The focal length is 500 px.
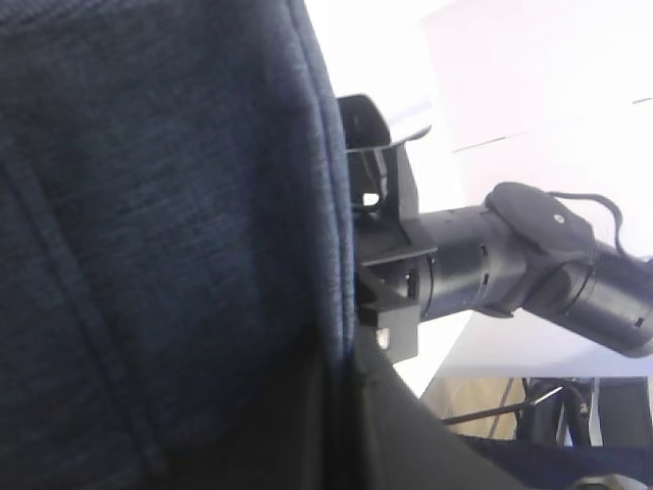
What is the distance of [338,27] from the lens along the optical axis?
551mm

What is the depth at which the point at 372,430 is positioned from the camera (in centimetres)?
7.5

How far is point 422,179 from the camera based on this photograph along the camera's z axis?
2.189ft

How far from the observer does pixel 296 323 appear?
4.04 inches

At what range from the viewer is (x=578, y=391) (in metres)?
1.644

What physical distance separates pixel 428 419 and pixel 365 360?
0.83 inches

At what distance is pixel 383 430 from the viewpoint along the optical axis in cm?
7.5

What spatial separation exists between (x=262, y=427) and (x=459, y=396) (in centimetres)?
232.3

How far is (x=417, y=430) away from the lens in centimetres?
7.5

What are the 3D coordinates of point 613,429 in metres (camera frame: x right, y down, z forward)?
(0.874, 0.612, 1.541)

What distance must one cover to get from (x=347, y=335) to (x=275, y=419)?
0.089ft

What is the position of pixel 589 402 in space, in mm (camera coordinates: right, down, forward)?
(798, 530, 1541)

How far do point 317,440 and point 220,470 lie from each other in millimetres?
15

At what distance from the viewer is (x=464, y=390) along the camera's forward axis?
7.426 feet

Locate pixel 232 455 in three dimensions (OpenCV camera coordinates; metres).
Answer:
(-0.013, 0.031, 0.068)

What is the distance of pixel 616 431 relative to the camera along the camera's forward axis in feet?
5.038
